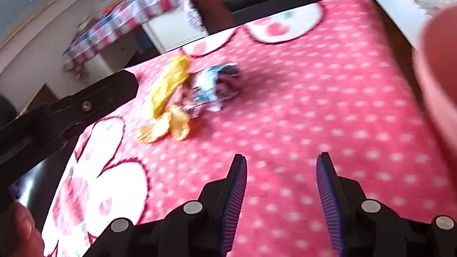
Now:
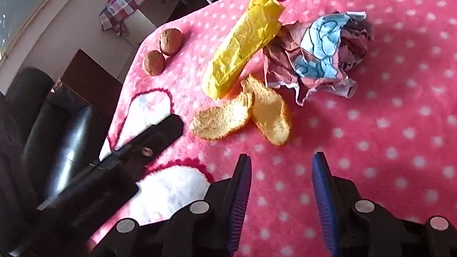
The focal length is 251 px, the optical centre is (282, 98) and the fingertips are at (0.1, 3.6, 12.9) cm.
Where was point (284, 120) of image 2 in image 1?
[187, 128]
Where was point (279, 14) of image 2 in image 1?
[189, 66]
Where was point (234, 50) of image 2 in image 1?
[162, 88]
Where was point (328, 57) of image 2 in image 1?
[210, 89]
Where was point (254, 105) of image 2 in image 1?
[172, 121]
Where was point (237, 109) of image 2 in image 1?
[163, 124]
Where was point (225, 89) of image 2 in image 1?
[158, 113]
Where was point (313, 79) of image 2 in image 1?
[202, 102]
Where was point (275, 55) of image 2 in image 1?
[185, 90]
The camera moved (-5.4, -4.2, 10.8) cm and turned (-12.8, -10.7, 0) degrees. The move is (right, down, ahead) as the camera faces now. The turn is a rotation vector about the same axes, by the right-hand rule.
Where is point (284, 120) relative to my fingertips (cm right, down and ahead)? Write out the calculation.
Match in image 1: (187, 128)
Lens distortion: small
Without the rotation = (187, 128) rotated by (12.8, 10.7, 0) degrees = (238, 71)
Parallax in y = 71 - 120 = -49 px
Pixels from centre = 71 - 98 = -27 px
Depth = (focal length × move down - pixels from centre × move ahead) / parallax = (251 × (-4.2) - (-27) × 10.8) / (-49) = (-1054.2 - (-291.6)) / (-49) = -762.6 / (-49) = 15.6 cm
Right of the camera = (x - centre x) × depth / focal length = (284 - 282) × 15.6 / 251 = 0.1 cm
Down from the camera = (y - centre y) × depth / focal length = (120 - 98) × 15.6 / 251 = 1.4 cm
Offset = (right, down, depth) - fingertips = (0.1, 1.4, 15.6) - (0.1, 3.6, 12.9) = (0.0, -2.2, 2.7) cm
If I closed now, would that point be between the fingertips? no
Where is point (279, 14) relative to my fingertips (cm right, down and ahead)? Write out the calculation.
Match in image 1: (189, 66)
Lens distortion: too large to triangulate
Depth by eye ≈ 16.6 cm
Right of the camera = (x - centre x) × depth / focal length = (279 - 282) × 16.6 / 251 = -0.2 cm
Down from the camera = (y - centre y) × depth / focal length = (14 - 98) × 16.6 / 251 = -5.6 cm
Offset = (right, down, depth) - fingertips = (-0.2, -5.6, 16.6) - (0.1, 3.6, 12.9) = (-0.3, -9.2, 3.7) cm
If I closed now, would that point be between the fingertips? no
